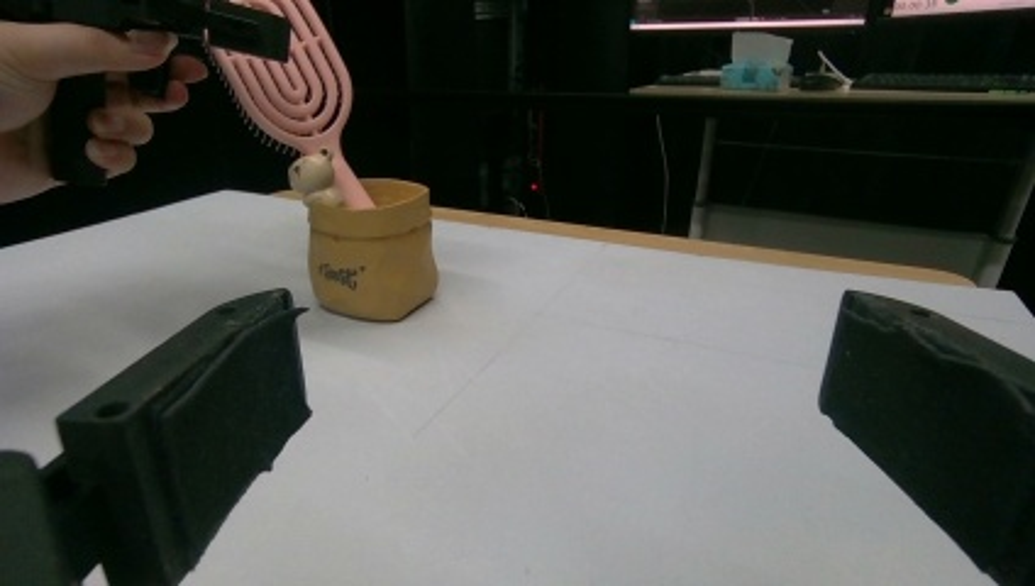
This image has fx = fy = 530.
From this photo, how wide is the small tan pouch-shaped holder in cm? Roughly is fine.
That'd be about 8 centimetres.
